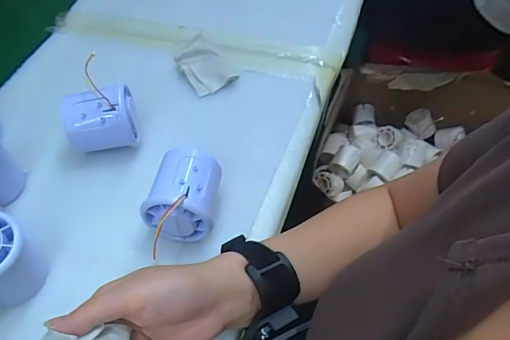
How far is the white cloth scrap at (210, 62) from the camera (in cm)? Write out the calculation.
Edge pixels: (187, 43), (222, 88)
Actual span: about 6.1 cm
Span in the image = sqrt((222 - 187)^2 + (88 - 43)^2) = 57 px
Focal length: about 400 px
Depth = focal length * actual span / span in the image = 400 * 6.1 / 57 = 42.8 cm
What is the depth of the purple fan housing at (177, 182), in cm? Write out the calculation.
Edge pixels: (181, 148), (181, 241)
Actual span: about 7.4 cm
Span in the image = 241 - 148 = 93 px
Depth = focal length * actual span / span in the image = 400 * 7.4 / 93 = 31.8 cm
